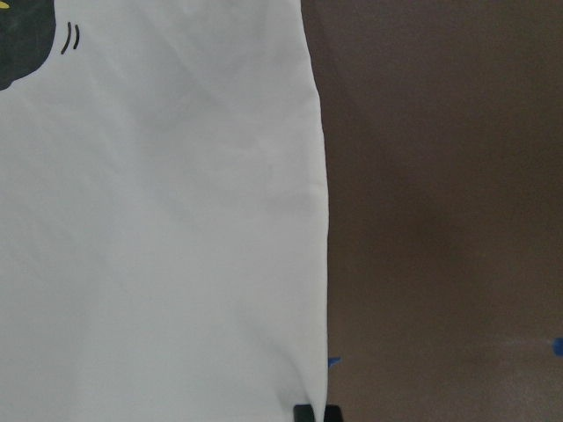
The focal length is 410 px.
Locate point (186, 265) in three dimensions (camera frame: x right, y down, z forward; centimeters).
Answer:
(-6.1, 3.5, 25.9)

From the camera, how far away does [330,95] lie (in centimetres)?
23.8

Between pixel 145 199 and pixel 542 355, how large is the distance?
25.2 centimetres

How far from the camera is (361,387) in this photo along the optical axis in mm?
240

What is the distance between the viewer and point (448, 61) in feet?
0.73

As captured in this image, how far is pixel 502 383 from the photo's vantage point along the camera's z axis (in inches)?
8.79

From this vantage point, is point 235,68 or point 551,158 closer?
point 551,158

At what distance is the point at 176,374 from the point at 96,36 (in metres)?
0.23

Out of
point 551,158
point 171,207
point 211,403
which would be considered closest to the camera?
point 551,158

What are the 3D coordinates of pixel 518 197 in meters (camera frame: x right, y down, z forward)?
(0.127, -0.007, 0.219)

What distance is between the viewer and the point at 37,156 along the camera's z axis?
28.4 cm

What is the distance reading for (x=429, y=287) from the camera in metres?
0.23

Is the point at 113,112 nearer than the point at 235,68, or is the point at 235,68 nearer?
the point at 235,68

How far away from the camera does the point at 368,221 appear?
0.24 metres

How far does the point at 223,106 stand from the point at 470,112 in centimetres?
14.3

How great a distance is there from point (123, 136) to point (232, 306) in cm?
13.4

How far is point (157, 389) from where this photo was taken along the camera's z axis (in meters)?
0.26

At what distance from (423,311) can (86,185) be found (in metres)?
0.23

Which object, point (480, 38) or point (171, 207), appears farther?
point (171, 207)

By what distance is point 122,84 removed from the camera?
0.881 feet

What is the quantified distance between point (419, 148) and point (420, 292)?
0.08 m

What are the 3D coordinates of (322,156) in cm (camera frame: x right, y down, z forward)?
(2.3, -3.1, 23.8)

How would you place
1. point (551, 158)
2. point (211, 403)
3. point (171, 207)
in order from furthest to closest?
point (171, 207) → point (211, 403) → point (551, 158)
